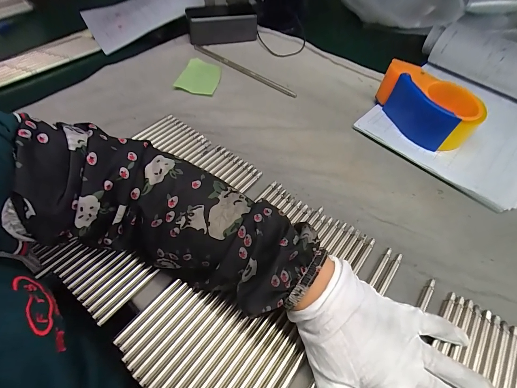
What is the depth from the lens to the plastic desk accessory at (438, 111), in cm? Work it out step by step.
Opposite edges: (379, 86), (474, 130)
Real size across the line of sight ≈ 15.1 cm
Apparent size = √((474 - 379)² + (130 - 86)²) = 105 px
Focal length ≈ 280 px
Depth = focal length × real size / apparent size = 280 × 15.1 / 105 = 40.3 cm
